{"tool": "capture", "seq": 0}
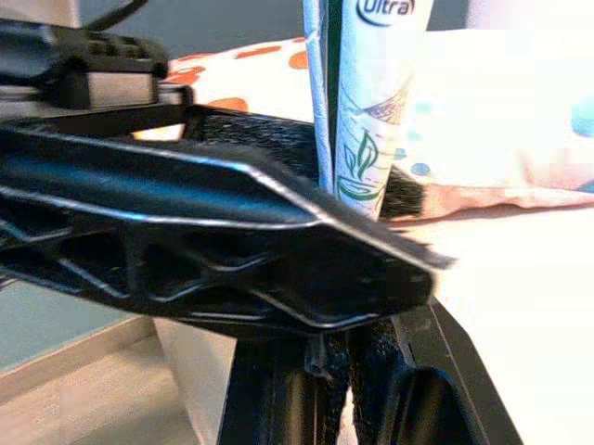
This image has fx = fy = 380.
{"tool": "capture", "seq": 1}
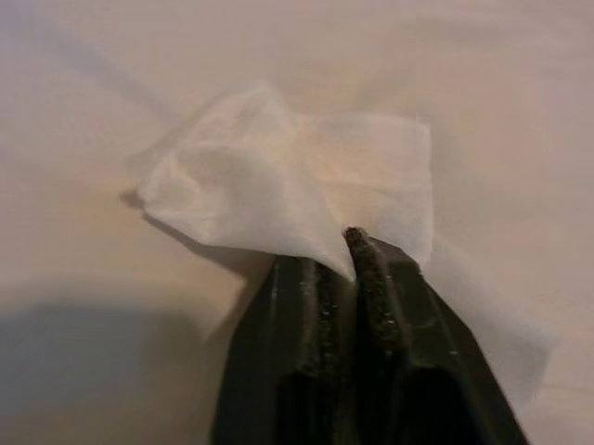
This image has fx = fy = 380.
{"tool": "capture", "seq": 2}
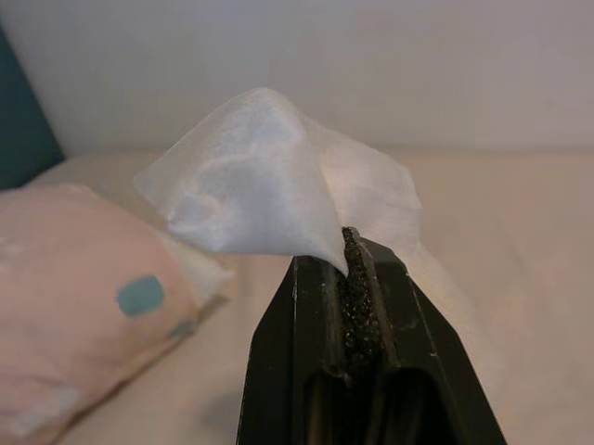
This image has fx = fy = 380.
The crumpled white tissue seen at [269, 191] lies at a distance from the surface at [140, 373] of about fifteen inches.
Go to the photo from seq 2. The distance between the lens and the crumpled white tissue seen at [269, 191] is three inches.
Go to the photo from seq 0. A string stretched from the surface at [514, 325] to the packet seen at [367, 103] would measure ten inches.
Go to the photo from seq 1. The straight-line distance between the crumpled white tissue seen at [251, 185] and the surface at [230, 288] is one inch.
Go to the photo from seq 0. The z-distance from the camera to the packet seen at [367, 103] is two inches.
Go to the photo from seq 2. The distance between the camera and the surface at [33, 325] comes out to twelve inches.
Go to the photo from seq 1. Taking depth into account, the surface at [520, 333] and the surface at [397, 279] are two inches apart.
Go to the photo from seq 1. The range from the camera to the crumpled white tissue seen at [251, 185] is three inches.
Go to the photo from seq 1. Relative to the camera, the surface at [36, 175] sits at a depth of four inches.
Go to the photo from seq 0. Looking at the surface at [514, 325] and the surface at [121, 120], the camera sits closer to the surface at [121, 120].
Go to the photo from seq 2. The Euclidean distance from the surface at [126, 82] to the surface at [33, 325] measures twenty-six inches.
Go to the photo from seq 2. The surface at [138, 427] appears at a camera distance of fourteen inches.
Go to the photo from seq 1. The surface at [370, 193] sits four inches from the camera.
